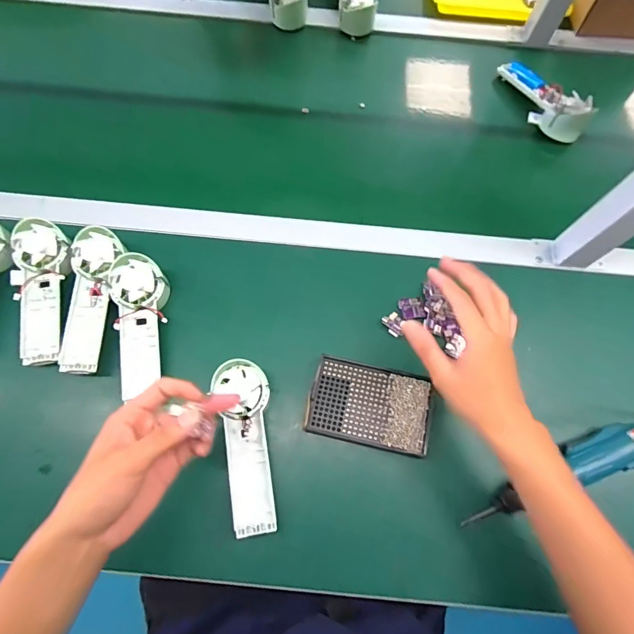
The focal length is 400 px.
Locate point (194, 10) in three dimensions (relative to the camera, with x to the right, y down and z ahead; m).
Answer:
(-0.225, -0.565, 0.723)

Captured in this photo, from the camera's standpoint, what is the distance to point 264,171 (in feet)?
3.12

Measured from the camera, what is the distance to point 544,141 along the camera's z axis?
0.63m

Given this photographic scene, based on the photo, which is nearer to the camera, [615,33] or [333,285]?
[333,285]

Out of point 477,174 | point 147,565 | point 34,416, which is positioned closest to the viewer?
point 147,565

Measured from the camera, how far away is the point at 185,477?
50.1 cm

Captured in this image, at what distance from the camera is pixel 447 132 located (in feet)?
2.52

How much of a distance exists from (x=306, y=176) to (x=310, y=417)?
26.43 inches

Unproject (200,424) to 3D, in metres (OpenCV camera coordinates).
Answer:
(-0.097, 0.089, 0.340)

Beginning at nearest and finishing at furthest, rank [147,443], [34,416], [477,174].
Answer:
[147,443] < [34,416] < [477,174]

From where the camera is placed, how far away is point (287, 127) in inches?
34.66

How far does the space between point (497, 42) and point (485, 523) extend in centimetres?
76.9

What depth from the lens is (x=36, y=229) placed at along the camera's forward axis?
0.50 meters

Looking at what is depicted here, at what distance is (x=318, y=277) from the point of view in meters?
0.54

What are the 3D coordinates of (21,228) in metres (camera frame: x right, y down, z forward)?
(-0.367, -0.110, 0.498)

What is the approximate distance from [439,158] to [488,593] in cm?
72.3

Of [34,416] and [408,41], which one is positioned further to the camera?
[408,41]

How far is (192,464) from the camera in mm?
506

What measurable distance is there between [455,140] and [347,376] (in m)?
0.55

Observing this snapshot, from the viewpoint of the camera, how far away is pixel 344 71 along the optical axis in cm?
74.8

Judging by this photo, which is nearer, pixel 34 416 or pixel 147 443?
pixel 147 443

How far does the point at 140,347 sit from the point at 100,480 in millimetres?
203

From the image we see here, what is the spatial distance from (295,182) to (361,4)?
393 millimetres
